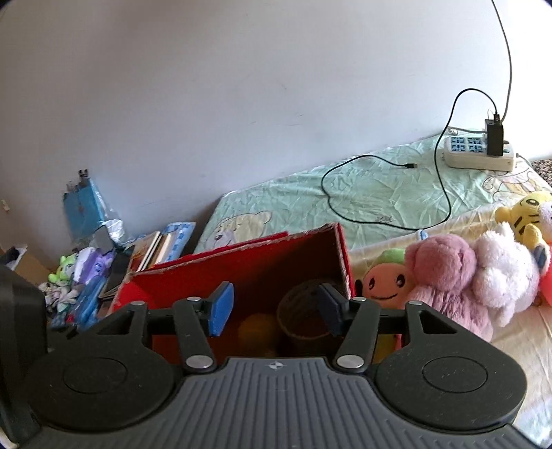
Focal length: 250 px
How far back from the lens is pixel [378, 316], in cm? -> 7.9 cm
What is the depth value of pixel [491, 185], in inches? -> 13.8 in
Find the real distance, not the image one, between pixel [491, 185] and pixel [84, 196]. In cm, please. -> 112.8 cm
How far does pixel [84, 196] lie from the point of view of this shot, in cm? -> 71.4 cm
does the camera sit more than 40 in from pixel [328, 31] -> No
